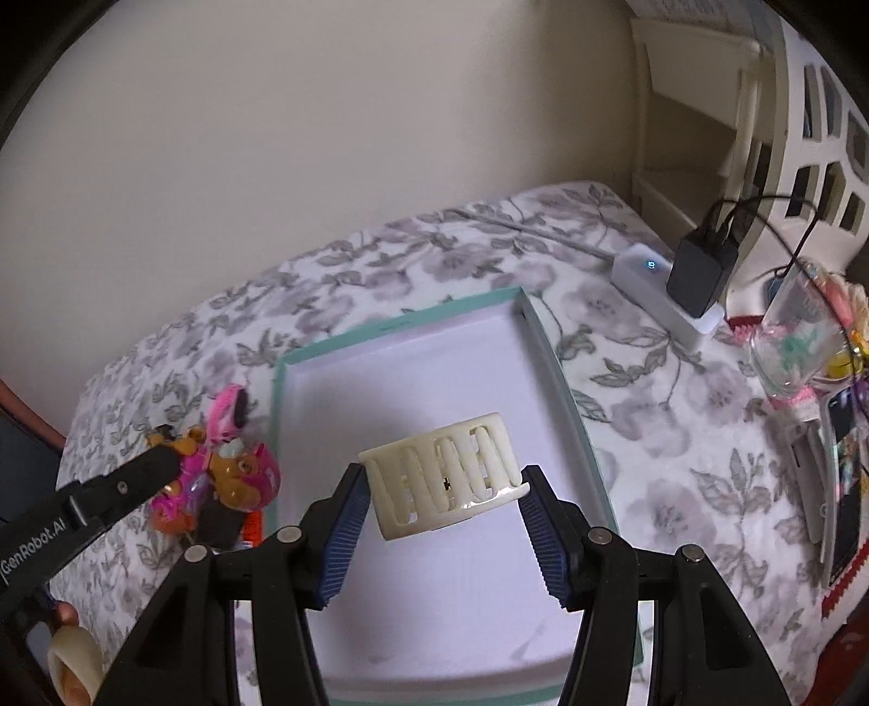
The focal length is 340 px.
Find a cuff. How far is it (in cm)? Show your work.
Pixel: (443, 476)
Endpoints: (372, 498), (515, 455)
Apparent size = √((515 - 372)² + (498 - 455)²) = 149 px
Actual size ≈ 4.8 cm
Distance from the camera = focal length · actual size / apparent size = 340 · 4.8 / 149 = 11.0 cm
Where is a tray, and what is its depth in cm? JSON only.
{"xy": [565, 391], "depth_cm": 22.2}
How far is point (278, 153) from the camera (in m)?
0.331
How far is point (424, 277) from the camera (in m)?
0.348
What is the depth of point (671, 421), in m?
0.211
